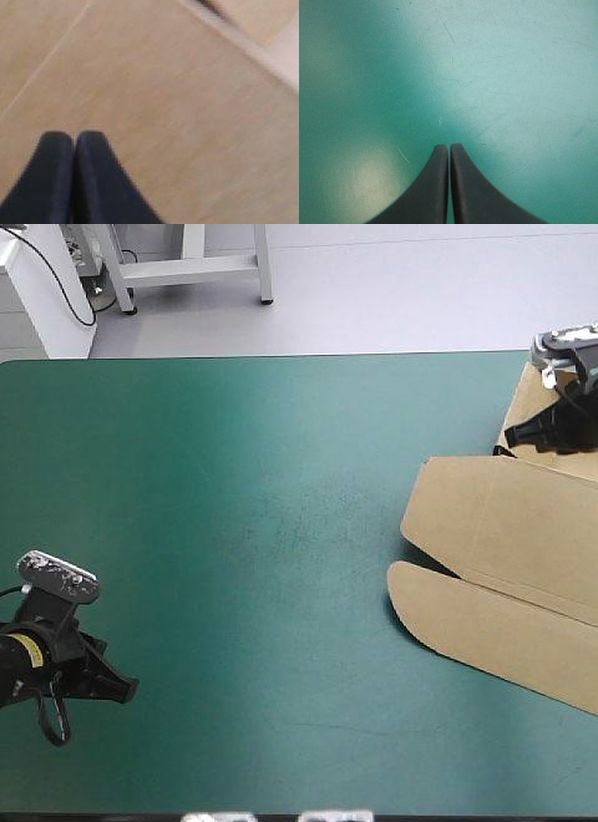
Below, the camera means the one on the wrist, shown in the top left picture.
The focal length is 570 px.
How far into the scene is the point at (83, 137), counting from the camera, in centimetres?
Maybe 11.5 centimetres.

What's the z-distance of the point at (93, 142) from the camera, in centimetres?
Roughly 11.3 centimetres.

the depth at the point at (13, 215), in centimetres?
Roughly 8.7 centimetres.

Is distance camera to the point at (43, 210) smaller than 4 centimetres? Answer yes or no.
no

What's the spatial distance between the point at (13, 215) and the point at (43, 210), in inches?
I'd say 0.2 inches.

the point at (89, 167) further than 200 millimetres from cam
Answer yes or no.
no

